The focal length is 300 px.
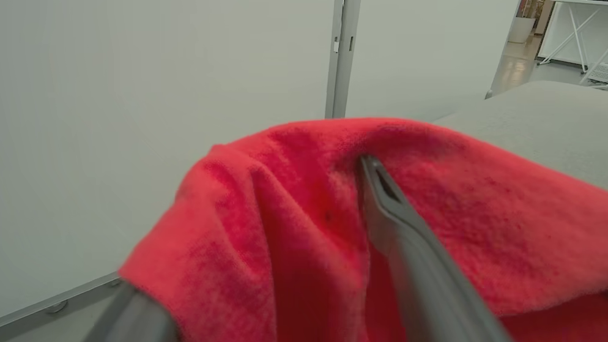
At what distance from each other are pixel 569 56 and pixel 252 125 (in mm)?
4018

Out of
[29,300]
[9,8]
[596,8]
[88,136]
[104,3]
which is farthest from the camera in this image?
[596,8]

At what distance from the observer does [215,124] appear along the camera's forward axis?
578 millimetres

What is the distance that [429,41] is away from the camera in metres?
0.91

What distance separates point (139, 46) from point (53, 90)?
0.14 metres

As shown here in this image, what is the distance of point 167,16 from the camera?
0.44m

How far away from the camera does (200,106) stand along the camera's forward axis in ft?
1.77

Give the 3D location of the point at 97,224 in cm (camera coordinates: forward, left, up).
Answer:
(51.7, 36.5, -9.6)

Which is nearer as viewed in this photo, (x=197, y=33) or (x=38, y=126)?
(x=38, y=126)

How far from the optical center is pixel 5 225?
42.5cm

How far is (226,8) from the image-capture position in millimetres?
490

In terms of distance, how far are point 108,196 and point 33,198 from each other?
0.11 meters

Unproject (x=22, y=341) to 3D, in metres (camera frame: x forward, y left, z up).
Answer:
(0.525, 0.516, -0.316)

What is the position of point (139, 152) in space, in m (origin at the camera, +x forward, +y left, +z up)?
(0.507, 0.285, 0.032)

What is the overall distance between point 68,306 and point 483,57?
1.53 metres

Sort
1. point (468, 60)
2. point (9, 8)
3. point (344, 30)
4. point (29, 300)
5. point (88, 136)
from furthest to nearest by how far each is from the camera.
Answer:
point (468, 60) > point (344, 30) > point (29, 300) > point (88, 136) > point (9, 8)

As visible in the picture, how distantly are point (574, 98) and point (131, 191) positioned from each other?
1.10 meters

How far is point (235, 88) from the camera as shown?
22.45 inches

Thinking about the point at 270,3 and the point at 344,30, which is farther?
the point at 344,30

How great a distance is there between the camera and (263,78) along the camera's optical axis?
23.60 inches

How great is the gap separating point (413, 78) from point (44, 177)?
951 millimetres

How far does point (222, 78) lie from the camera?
546mm
